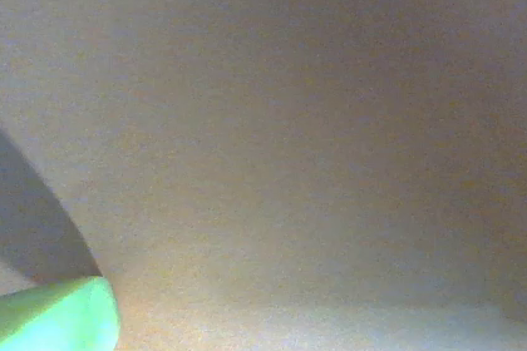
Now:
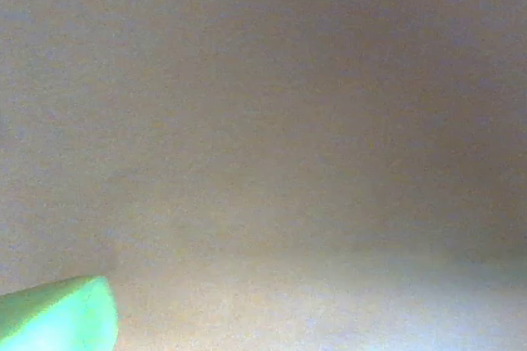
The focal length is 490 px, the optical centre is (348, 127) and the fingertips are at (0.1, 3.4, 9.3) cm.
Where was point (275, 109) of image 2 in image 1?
[266, 120]
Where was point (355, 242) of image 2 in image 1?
[349, 274]
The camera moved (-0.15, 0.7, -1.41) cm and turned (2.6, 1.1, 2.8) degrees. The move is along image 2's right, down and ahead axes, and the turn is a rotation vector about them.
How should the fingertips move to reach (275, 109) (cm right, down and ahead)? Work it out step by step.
Same point in image 1: (266, 120)
Lens distortion: small
With the camera's turn undone = (266, 120) rotated by (-2.6, -1.1, -2.8) degrees = (257, 147)
Parallax in y = 147 − 109 = 38 px
Pixels from centre = 147 − 127 = 20 px
Depth = (focal length × move down − pixels from centre × move ahead) ÷ parallax = (490 × 0.7 − 20 × (-1.41)) ÷ 38 = (343 − (-28.2)) ÷ 38 = 371.2 ÷ 38 = 9.8 cm
Right of the camera = (x − centre x) × depth ÷ focal length = (275 − 348) × 9.8 ÷ 490 = -1.5 cm
Down from the camera = (y − centre y) × depth ÷ focal length = (109 − 127) × 9.8 ÷ 490 = -0.4 cm
Offset = (right, down, depth) − fingertips = (-1.5, -0.4, 9.8) − (0.1, 3.4, 9.3) = (-1.6, -3.8, 0.5) cm
Between the fingers? no
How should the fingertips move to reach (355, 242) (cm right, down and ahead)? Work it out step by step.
Same point in image 1: (349, 274)
Lens distortion: small
With the camera's turn undone = (349, 274) rotated by (-2.6, -1.1, -2.8) degrees = (347, 299)
Parallax in y = 299 − 242 = 57 px
Pixels from centre = 299 − 127 = 172 px
Depth = (focal length × move down − pixels from centre × move ahead) ÷ parallax = (490 × 0.7 − 172 × (-1.41)) ÷ 57 = (343 − (-242.52)) ÷ 57 = 585.52 ÷ 57 = 10.3 cm
Right of the camera = (x − centre x) × depth ÷ focal length = (355 − 348) × 10.3 ÷ 490 = 0.1 cm
Down from the camera = (y − centre y) × depth ÷ focal length = (242 − 127) × 10.3 ÷ 490 = 2.4 cm
Offset = (right, down, depth) − fingertips = (0.1, 2.4, 10.3) − (0.1, 3.4, 9.3) = (0.0, -1.0, 1.0) cm
Between the fingers? maybe
